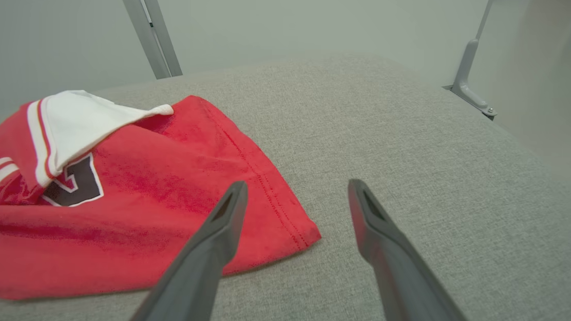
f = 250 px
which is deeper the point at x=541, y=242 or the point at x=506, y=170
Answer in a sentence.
Between the point at x=541, y=242 and the point at x=506, y=170, the object deeper in the scene is the point at x=506, y=170.

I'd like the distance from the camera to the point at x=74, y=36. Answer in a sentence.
The distance from the camera to the point at x=74, y=36 comes out to 61.3 centimeters.

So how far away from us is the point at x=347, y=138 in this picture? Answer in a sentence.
The image puts the point at x=347, y=138 at a depth of 25.0 centimeters.

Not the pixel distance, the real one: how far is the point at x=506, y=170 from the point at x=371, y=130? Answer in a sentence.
The distance of the point at x=506, y=170 from the point at x=371, y=130 is about 11.9 centimeters.

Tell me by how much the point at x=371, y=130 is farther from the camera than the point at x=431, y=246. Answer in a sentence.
The depth offset of the point at x=371, y=130 relative to the point at x=431, y=246 is 9.6 centimeters.

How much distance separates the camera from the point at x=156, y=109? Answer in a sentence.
The distance between the lens and the point at x=156, y=109 is 25.2 centimeters.

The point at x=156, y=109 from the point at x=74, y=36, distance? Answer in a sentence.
The actual distance between the point at x=156, y=109 and the point at x=74, y=36 is close to 59.1 centimeters.

